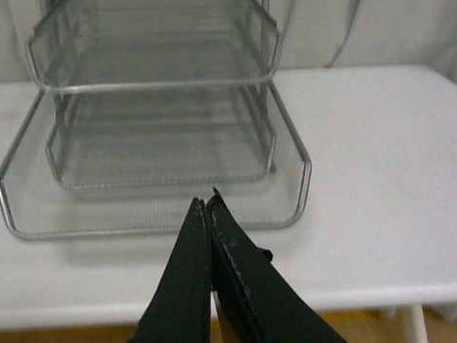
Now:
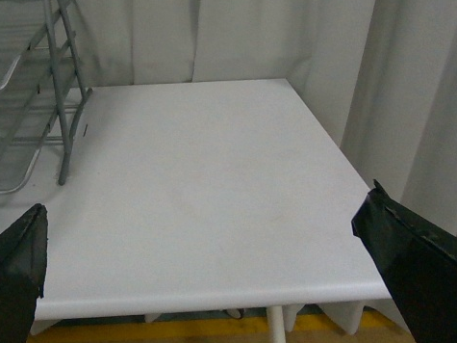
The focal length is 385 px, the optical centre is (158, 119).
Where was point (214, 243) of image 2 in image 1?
hidden
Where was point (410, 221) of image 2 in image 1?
on the gripper
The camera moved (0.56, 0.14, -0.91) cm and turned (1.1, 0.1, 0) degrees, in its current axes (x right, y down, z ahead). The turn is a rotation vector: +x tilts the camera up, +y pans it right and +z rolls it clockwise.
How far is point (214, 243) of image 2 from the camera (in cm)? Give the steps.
In image 1: hidden, so can't triangulate
Estimated depth ≈ 42.3 cm
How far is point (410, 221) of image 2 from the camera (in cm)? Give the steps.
In image 1: it moves with the camera, so can't triangulate
Estimated depth ≈ 8.3 cm
